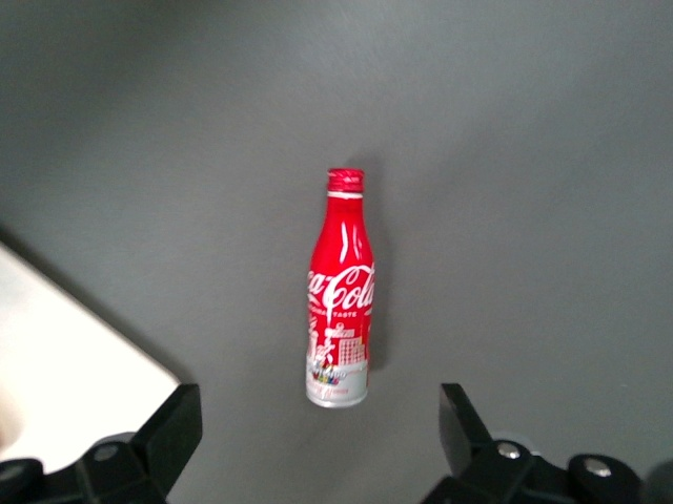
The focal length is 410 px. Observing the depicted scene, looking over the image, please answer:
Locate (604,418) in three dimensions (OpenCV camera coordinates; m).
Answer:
(0.257, 0.163, 0.392)

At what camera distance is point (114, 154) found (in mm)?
334

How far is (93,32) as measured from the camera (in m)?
0.32

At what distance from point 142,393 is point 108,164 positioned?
20.9cm

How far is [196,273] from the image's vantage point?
13.98 inches

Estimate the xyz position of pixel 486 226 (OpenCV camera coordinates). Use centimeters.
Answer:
(12.7, -2.3, 35.3)

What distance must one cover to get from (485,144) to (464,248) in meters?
0.09

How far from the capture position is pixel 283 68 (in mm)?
325

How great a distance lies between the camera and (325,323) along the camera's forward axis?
0.30 metres

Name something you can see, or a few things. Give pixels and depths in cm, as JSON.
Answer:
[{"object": "tray", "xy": [63, 347], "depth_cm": 36.3}]

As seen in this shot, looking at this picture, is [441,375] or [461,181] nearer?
[461,181]

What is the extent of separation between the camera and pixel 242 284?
1.174 feet

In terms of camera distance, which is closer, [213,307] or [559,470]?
[559,470]

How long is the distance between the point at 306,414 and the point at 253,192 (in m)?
0.21

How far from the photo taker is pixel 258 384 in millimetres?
377

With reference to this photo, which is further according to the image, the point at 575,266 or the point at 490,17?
the point at 575,266

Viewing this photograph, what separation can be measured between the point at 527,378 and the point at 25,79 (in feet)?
1.66

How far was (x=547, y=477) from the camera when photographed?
0.303 feet
